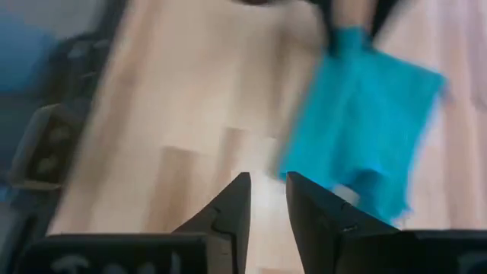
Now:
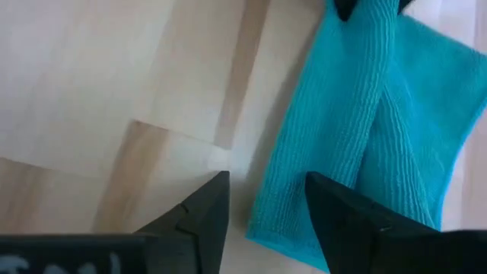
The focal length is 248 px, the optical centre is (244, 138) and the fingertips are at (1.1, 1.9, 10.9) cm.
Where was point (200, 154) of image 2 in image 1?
[259, 142]
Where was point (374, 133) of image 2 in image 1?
[352, 128]
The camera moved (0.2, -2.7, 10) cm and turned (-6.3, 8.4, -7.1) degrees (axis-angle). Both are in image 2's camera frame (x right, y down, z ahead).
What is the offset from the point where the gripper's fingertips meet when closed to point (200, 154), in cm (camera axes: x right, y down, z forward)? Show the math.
Match in image 1: (259, 142)
Lens distortion: small
With the camera's turn undone = (259, 142) rotated by (6.3, -8.4, 7.1) degrees = (224, 114)
Parallax in y = 114 − 154 = -40 px
Pixels from centre = 114 − 138 = -24 px
Depth = (focal length × move down − pixels from centre × move ahead) / parallax = (248 × (-2.7) − (-24) × 10) / (-40) = (-669.6 − (-240)) / (-40) = -429.6 / (-40) = 10.7 cm
Right of the camera = (x − centre x) × depth / focal length = (200 − 244) × 10.7 / 248 = -1.9 cm
Down from the camera = (y − centre y) × depth / focal length = (154 − 138) × 10.7 / 248 = 0.7 cm
Offset = (right, down, depth) − fingertips = (-1.9, 0.7, 10.7) − (1.1, 1.9, 10.9) = (-3.0, -1.2, -0.2) cm
Would the fingertips close on that exact spot? maybe
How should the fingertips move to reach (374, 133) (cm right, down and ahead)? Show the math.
Match in image 1: (352, 128)
Lens distortion: small
With the camera's turn undone = (352, 128) rotated by (6.3, -8.4, 7.1) degrees = (314, 112)
Parallax in x = 314 − 374 = -60 px
Pixels from centre = 314 − 244 = 70 px
Depth = (focal length × move right − pixels from centre × move ahead) / parallax = (248 × 0.2 − 70 × 10) / (-60) = (49.6 − 700) / (-60) = -650.4 / (-60) = 10.8 cm
Right of the camera = (x − centre x) × depth / focal length = (374 − 244) × 10.8 / 248 = 5.7 cm
Down from the camera = (y − centre y) × depth / focal length = (133 − 138) × 10.8 / 248 = -0.2 cm
Offset = (right, down, depth) − fingertips = (5.7, -0.2, 10.8) − (1.1, 1.9, 10.9) = (4.6, -2.1, -0.1) cm
Would the fingertips close on that exact spot? no
